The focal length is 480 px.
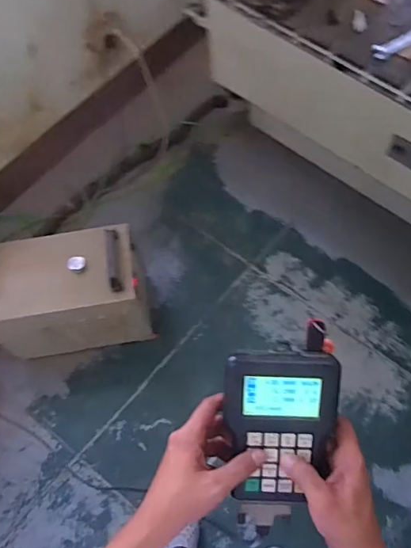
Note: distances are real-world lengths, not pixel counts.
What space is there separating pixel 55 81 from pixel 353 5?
1.055 meters

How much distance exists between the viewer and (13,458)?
153.1 centimetres

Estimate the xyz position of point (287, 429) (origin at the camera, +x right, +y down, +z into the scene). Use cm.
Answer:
(7.8, 14.8, 43.2)

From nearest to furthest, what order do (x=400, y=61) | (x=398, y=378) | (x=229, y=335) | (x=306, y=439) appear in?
(x=306, y=439) → (x=400, y=61) → (x=398, y=378) → (x=229, y=335)

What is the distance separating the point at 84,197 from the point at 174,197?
1.137 feet

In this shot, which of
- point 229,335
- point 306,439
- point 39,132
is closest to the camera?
point 306,439

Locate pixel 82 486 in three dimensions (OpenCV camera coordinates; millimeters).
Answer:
(-391, 679, 1469)

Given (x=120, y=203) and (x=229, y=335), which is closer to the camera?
(x=229, y=335)

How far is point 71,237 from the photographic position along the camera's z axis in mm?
1443

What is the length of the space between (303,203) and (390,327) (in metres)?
0.619

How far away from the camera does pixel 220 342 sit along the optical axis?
1720 millimetres

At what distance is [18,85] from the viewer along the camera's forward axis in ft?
5.765

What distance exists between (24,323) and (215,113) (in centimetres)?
112.9

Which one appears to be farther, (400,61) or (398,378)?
(398,378)

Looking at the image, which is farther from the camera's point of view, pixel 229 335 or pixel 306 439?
pixel 229 335

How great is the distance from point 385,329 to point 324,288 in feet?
0.852

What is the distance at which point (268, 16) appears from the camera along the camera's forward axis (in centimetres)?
126.4

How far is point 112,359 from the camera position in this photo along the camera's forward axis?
167.9 centimetres

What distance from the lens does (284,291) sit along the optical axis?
5.804 feet

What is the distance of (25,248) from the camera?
143.9 centimetres

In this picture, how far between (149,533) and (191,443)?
8.4cm

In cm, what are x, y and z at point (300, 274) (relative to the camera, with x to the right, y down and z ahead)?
(35.2, 0.8, 176.1)

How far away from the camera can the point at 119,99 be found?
204.0cm
